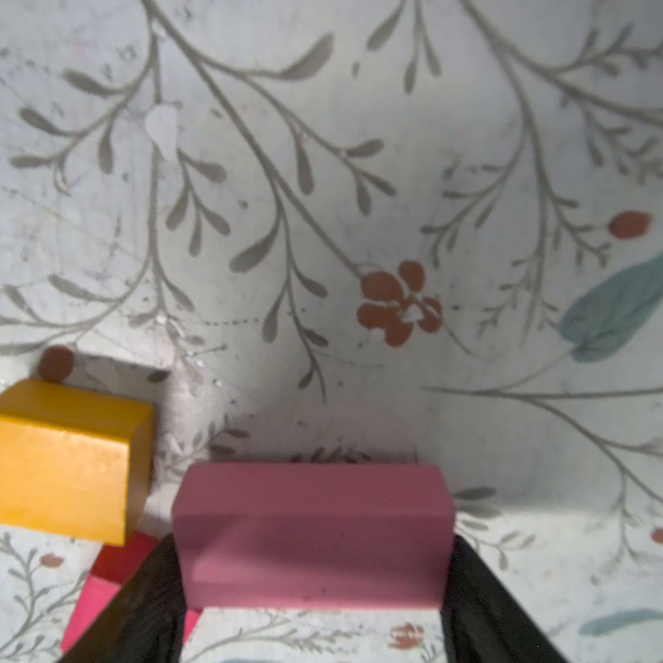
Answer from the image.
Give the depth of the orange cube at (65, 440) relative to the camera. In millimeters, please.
80 mm
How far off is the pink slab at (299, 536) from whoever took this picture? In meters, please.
0.084 m
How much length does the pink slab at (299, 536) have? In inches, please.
2.4 in
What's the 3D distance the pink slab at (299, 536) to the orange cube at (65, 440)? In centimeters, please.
5.3 cm
